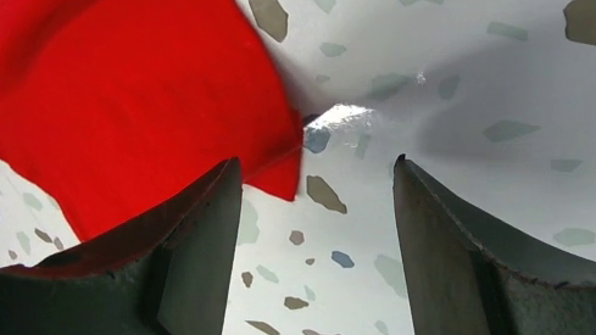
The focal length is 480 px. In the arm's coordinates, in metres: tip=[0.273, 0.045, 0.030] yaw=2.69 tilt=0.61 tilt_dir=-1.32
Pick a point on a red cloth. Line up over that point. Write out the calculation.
Red cloth: pixel (89, 56)
Spot straight below the gripper: (343, 141)
Error right in the image: about -0.111 m
Error up in the image: about 0.018 m
Image right, in the arm's axes = (cos(yaw), sin(yaw)) = (cos(2.69), sin(2.69)) = (-0.900, 0.436)
Image up, in the arm's axes = (-sin(yaw), cos(yaw)) = (-0.436, -0.900)
Move = error right * image right + error up * image up = -0.111 * (-0.900, 0.436) + 0.018 * (-0.436, -0.900) = (0.092, -0.065) m
Goal = tip + move = (0.273, 0.045) + (0.092, -0.065) = (0.365, -0.020) m
Distance to move = sqrt(0.092^2 + (-0.065)^2) = 0.113 m
Lined up to begin with (within 0.02 m)? 0.113 >= 0.02, so no
